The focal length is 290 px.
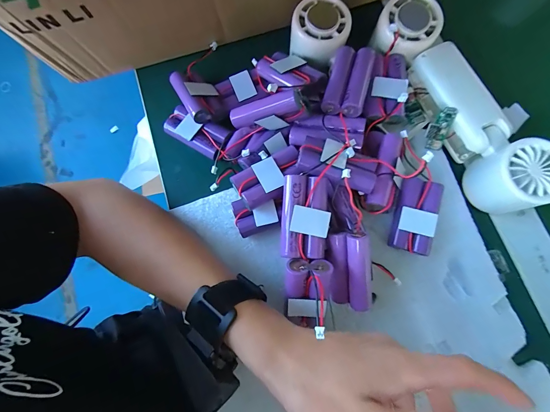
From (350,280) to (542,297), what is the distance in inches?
7.23

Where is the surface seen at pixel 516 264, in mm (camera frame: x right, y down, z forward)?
(226, 55, 271)

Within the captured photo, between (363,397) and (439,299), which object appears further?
(439,299)

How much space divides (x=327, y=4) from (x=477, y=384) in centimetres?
32.0

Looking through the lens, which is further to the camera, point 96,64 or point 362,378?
point 96,64

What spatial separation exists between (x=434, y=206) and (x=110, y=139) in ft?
4.091

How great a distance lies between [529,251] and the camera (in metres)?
0.271

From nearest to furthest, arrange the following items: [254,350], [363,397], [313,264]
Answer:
1. [363,397]
2. [254,350]
3. [313,264]

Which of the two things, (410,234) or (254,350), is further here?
(410,234)

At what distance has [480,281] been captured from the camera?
258 mm

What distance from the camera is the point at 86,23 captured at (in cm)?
25.9

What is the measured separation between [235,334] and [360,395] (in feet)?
0.264

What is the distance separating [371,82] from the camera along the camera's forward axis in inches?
10.66

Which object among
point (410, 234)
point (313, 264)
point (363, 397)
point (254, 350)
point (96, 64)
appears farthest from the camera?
point (96, 64)

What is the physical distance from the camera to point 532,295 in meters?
0.263

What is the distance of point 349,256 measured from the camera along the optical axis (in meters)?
0.229

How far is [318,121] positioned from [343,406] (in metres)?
0.217

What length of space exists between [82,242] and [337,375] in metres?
0.227

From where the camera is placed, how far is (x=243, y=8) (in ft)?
0.947

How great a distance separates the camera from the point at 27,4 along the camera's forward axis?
0.740ft

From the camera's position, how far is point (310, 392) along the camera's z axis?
16.5 centimetres

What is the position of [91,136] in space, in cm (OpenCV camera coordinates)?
(-73.9, -28.1, 116.3)

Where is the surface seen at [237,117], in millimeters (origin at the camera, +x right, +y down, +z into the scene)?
(-34, -81, 264)
